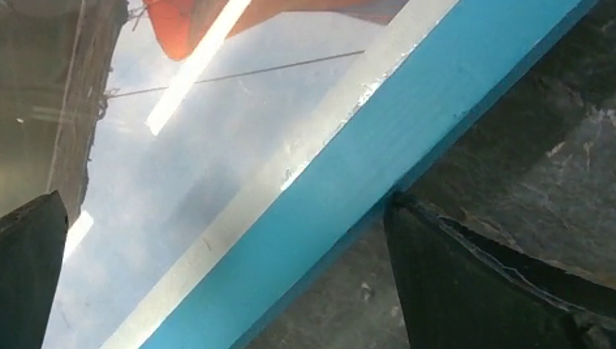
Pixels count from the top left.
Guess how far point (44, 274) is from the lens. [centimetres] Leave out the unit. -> 12.7
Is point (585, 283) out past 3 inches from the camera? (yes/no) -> yes
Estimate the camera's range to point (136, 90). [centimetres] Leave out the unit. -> 20.4
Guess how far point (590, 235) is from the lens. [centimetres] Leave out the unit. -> 17.8
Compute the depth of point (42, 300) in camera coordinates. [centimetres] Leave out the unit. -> 12.6
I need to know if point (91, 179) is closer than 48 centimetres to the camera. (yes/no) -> yes
